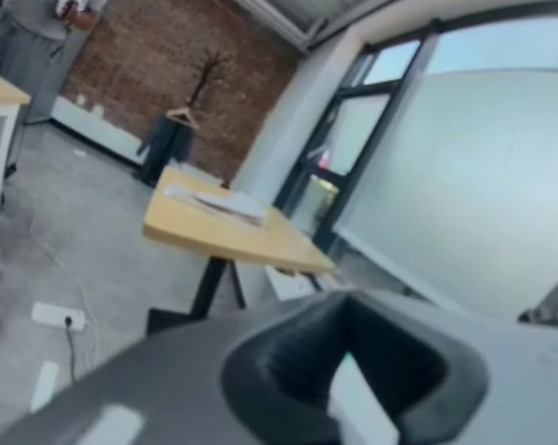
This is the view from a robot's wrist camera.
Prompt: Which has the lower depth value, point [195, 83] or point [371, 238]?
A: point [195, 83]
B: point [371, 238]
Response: B

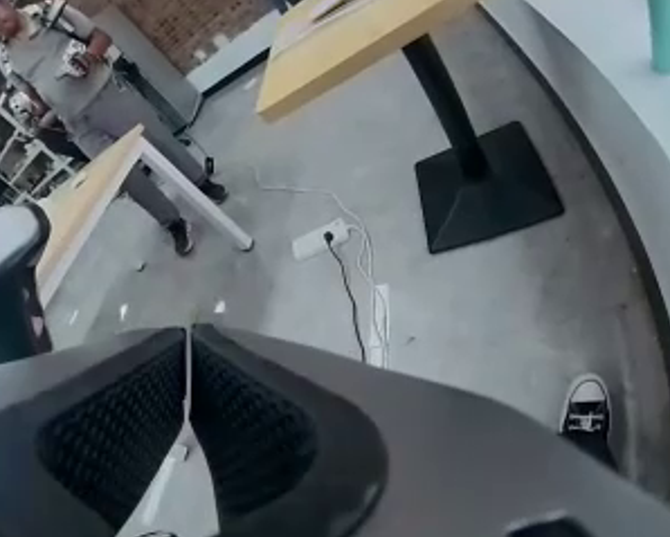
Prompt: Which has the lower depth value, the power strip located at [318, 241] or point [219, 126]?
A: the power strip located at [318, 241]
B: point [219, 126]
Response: A

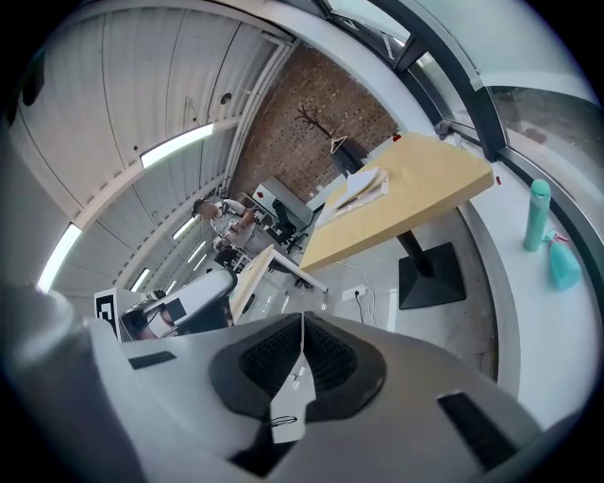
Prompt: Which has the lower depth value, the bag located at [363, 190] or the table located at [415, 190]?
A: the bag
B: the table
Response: B

